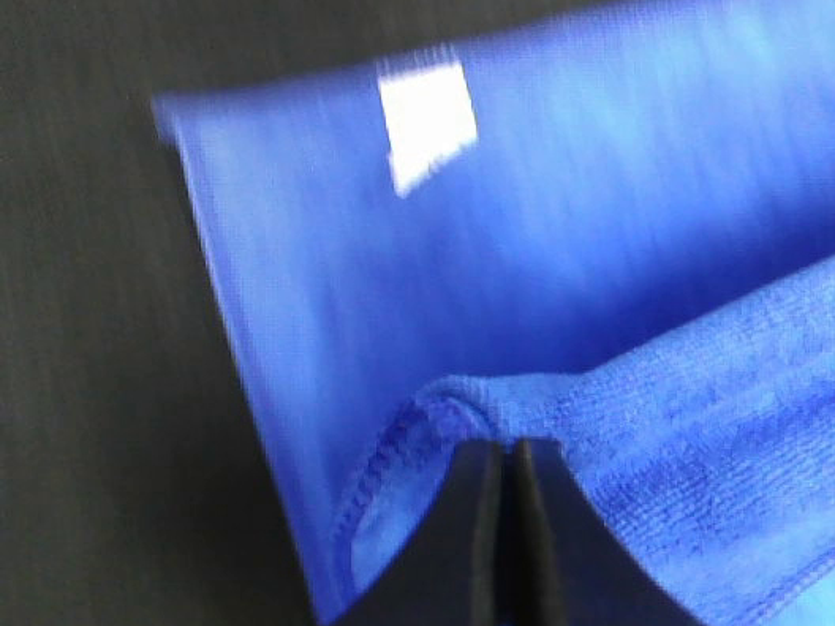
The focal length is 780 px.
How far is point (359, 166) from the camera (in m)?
0.224
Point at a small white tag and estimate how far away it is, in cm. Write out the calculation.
Pixel: (427, 101)
Edge pixels: (416, 68), (437, 168)
Apparent size = √((437 − 416)² + (168 − 68)²) = 102 px
True size ≈ 3.1 cm
Depth = focal length × true size ÷ apparent size = 780 × 3.1 ÷ 102 = 23.7 cm
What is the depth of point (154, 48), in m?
0.218
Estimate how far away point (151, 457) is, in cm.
20.3
